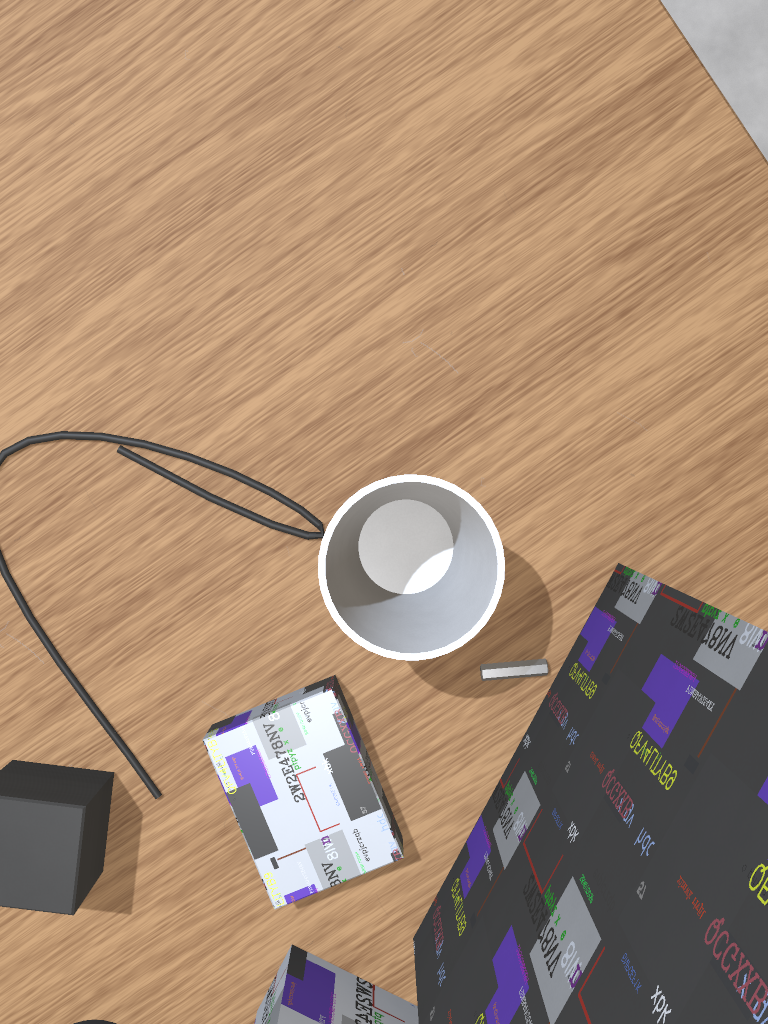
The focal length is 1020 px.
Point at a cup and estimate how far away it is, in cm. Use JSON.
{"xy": [411, 567], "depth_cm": 50.9}
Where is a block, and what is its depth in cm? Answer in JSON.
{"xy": [51, 834], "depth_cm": 46.8}
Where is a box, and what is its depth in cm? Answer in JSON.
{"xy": [304, 792], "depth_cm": 49.0}
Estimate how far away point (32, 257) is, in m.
0.504
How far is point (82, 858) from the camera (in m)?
0.474
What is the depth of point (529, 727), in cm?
51.5
